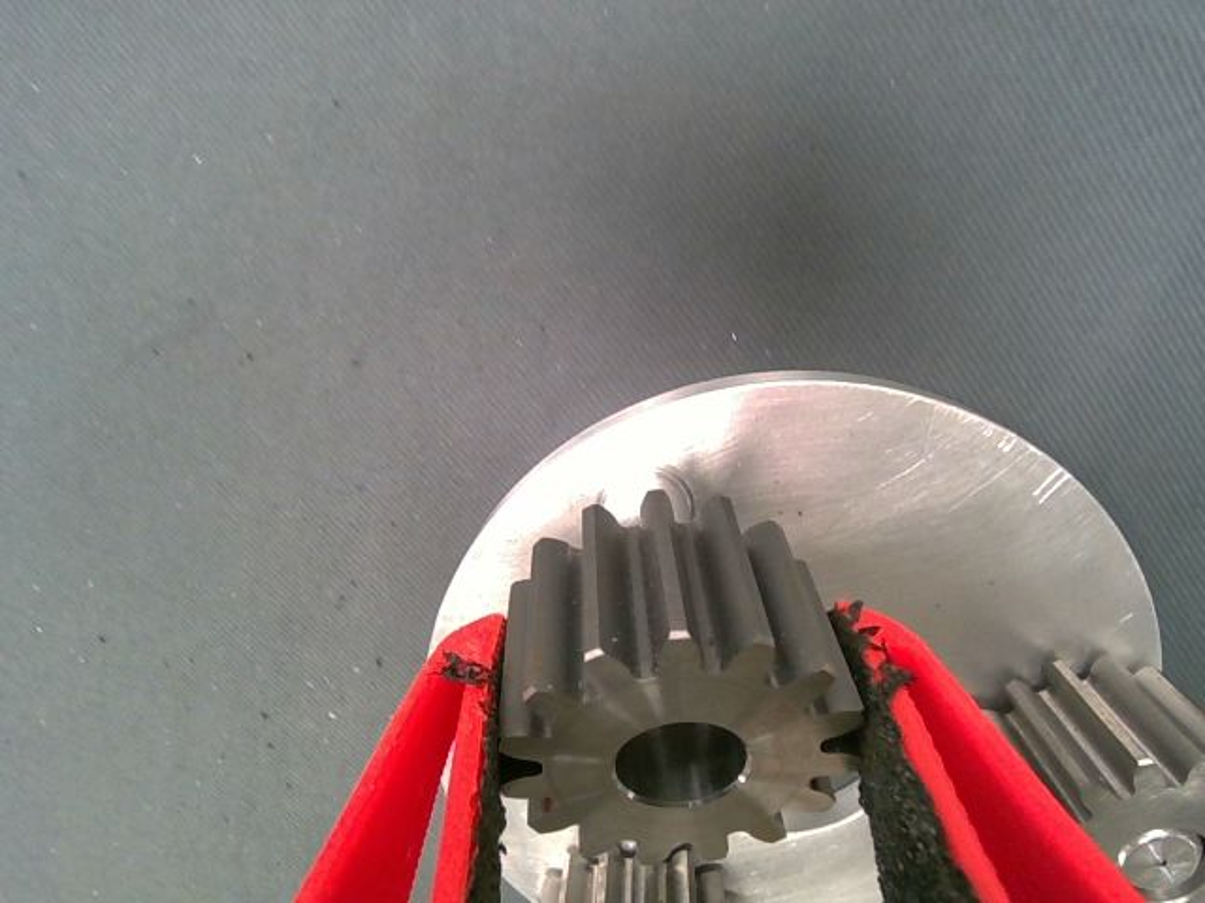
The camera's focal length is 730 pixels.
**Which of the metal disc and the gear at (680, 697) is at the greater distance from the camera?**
The metal disc.

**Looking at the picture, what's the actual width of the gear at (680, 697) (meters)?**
Approx. 0.039 meters.

